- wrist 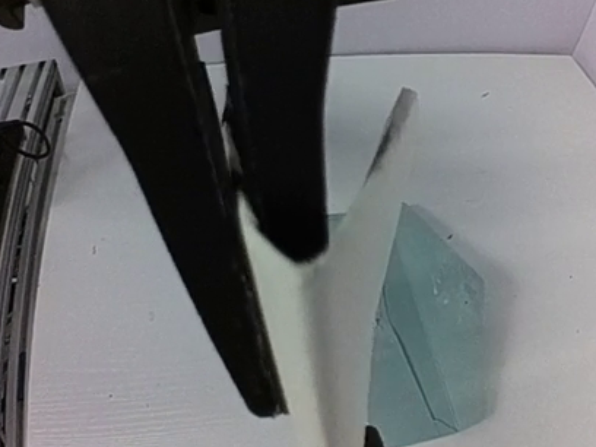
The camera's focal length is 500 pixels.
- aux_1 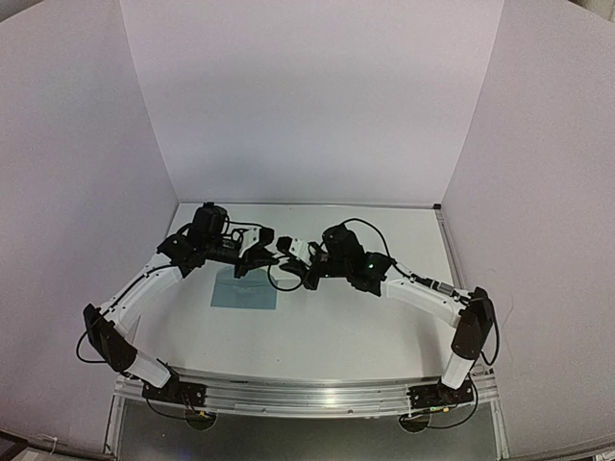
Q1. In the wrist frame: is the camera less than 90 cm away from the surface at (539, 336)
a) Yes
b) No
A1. a

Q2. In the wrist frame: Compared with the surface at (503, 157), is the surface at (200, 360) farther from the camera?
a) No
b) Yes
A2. a

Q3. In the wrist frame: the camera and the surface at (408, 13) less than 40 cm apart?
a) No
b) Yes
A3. a

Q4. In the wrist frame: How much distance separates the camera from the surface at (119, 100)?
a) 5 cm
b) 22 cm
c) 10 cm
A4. a

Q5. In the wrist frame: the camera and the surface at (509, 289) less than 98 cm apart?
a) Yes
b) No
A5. a

